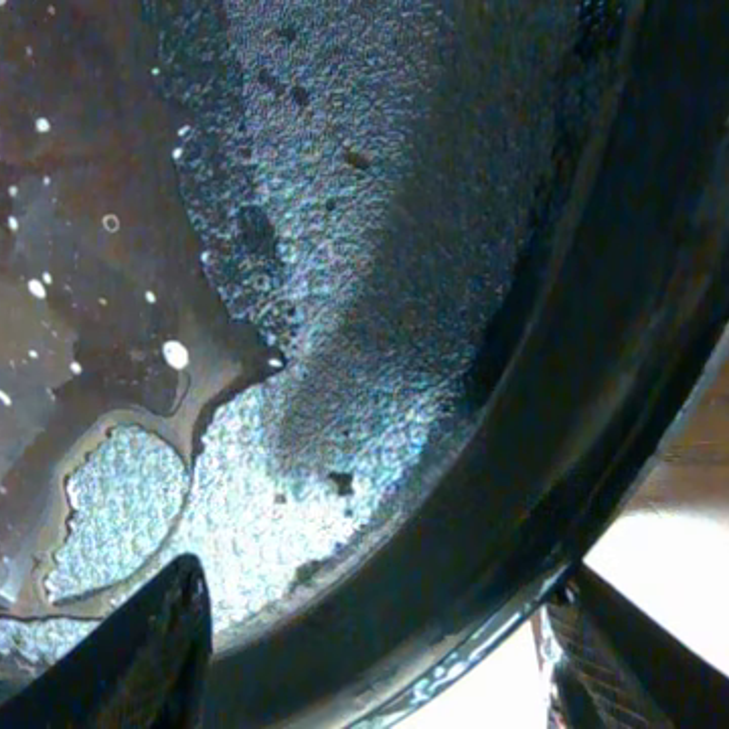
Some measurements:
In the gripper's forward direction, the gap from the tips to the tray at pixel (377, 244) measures 1.6 cm.
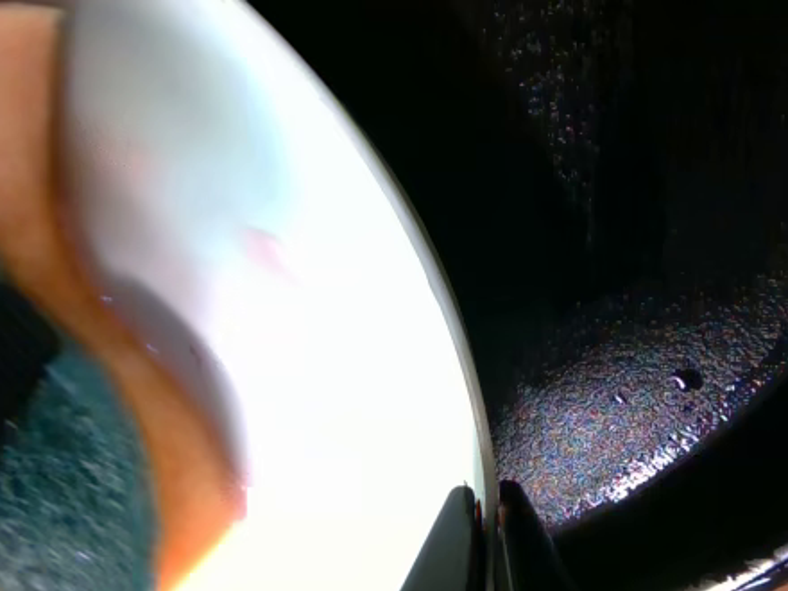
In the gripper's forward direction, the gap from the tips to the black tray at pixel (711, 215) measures 1.7 cm.
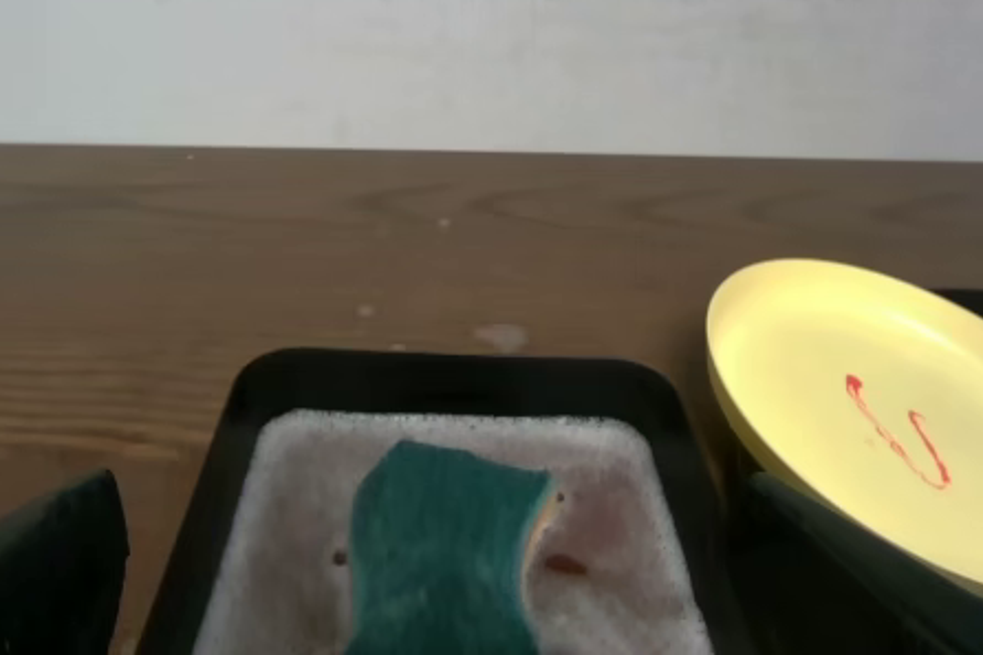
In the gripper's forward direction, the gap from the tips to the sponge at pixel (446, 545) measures 10.7 cm.
